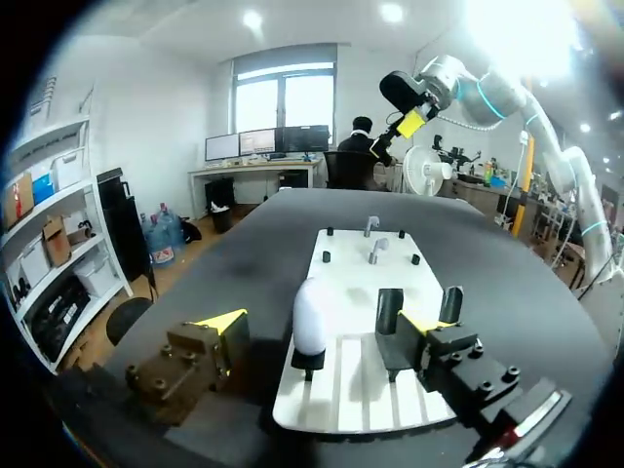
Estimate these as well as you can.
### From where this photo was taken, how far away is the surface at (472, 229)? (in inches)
15.0 inches.

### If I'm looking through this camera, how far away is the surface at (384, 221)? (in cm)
41.1 centimeters.

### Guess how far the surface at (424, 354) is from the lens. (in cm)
6.5 centimeters.

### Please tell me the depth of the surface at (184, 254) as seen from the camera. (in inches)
67.6 inches.

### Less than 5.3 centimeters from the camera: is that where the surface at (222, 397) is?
No.

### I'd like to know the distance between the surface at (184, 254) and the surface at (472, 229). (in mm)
2176 millimeters.

